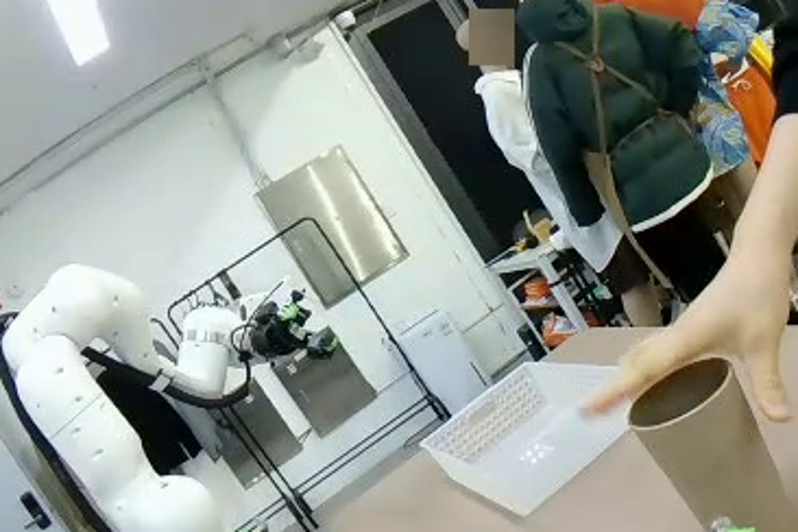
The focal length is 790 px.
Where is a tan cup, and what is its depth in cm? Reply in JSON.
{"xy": [694, 421], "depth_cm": 52.4}
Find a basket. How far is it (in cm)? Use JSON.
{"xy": [520, 443], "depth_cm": 114.0}
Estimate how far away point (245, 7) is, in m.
3.63
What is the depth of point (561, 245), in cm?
345.9
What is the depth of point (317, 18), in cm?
447.9
